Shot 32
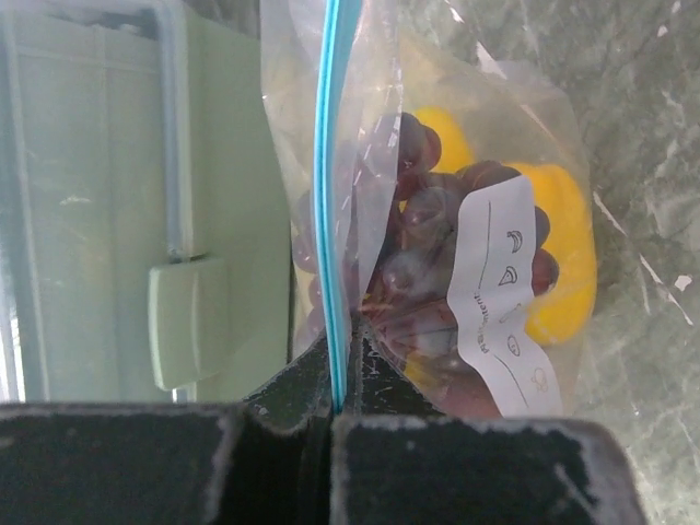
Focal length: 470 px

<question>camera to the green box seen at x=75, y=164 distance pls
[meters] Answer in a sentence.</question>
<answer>From where the picture was taken, the green box seen at x=75, y=164 is about 0.285 meters away.</answer>
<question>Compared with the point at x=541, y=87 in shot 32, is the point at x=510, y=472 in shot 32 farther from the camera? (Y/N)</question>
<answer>N</answer>
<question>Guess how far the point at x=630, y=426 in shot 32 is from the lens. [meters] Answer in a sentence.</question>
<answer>Relative to the camera, the point at x=630, y=426 in shot 32 sits at a depth of 0.251 meters.</answer>
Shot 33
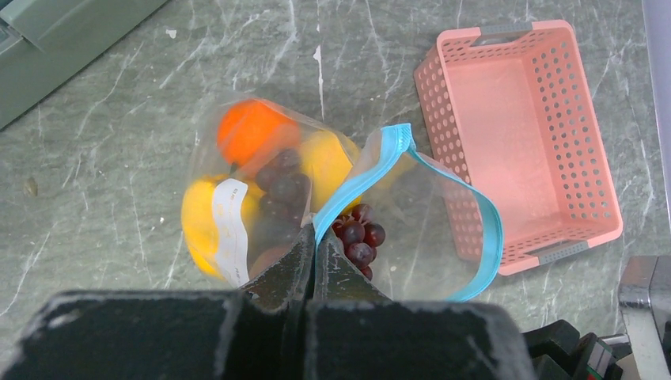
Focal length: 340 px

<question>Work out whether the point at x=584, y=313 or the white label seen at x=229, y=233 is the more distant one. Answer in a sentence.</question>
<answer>Of the pair the point at x=584, y=313 and the white label seen at x=229, y=233, the one farther out is the point at x=584, y=313.</answer>
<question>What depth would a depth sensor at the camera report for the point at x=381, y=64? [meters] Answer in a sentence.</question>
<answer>As far as I can tell, the point at x=381, y=64 is 0.469 meters from the camera.</answer>
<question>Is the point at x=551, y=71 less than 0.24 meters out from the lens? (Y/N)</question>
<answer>N</answer>
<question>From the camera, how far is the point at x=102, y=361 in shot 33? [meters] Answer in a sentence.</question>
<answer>Seen from the camera, the point at x=102, y=361 in shot 33 lies at a depth of 0.030 meters.</answer>
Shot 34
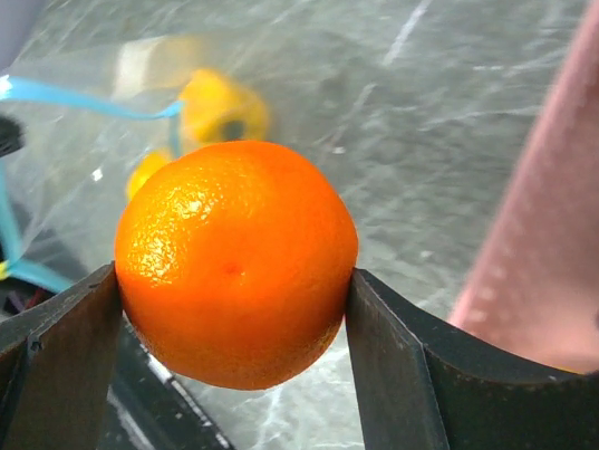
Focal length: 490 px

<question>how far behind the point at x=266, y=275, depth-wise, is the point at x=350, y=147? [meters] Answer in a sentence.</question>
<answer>How much farther the point at x=350, y=147 is than the point at x=266, y=275 from the camera: 0.283 meters.</answer>
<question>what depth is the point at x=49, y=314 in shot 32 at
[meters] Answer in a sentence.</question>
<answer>The point at x=49, y=314 in shot 32 lies at roughly 0.294 meters from the camera.</answer>
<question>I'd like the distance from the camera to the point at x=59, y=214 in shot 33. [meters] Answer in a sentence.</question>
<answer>Along the camera's viewing axis, the point at x=59, y=214 in shot 33 is 0.360 meters out.</answer>
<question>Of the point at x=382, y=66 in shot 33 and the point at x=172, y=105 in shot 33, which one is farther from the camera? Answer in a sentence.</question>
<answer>Checking the point at x=172, y=105 in shot 33 against the point at x=382, y=66 in shot 33, the farther from the camera turns out to be the point at x=382, y=66 in shot 33.</answer>
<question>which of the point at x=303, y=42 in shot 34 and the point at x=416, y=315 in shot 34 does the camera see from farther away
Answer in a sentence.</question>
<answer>From the camera's viewpoint, the farther of the point at x=303, y=42 in shot 34 and the point at x=416, y=315 in shot 34 is the point at x=303, y=42 in shot 34.</answer>
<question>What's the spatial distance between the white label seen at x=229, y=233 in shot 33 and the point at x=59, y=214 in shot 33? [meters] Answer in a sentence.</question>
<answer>The actual distance between the white label seen at x=229, y=233 in shot 33 and the point at x=59, y=214 in shot 33 is close to 0.241 meters.</answer>
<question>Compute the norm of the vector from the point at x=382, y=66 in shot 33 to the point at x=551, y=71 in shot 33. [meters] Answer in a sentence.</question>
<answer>distance from the point at x=382, y=66 in shot 33 to the point at x=551, y=71 in shot 33 is roughly 0.247 meters</answer>
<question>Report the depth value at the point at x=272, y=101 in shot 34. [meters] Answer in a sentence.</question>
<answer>The camera is separated from the point at x=272, y=101 in shot 34 by 0.446 meters.</answer>
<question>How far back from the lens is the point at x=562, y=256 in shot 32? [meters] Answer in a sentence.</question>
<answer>The estimated depth of the point at x=562, y=256 in shot 32 from the camera is 0.198 meters.</answer>
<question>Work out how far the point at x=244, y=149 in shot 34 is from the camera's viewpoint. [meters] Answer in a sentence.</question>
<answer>Seen from the camera, the point at x=244, y=149 in shot 34 lies at a depth of 0.136 meters.</answer>
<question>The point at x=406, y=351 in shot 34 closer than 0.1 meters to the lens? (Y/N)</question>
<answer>Y</answer>
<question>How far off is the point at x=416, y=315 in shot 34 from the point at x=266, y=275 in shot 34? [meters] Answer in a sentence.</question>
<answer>The vector from the point at x=266, y=275 in shot 34 to the point at x=416, y=315 in shot 34 has a length of 0.038 meters.</answer>
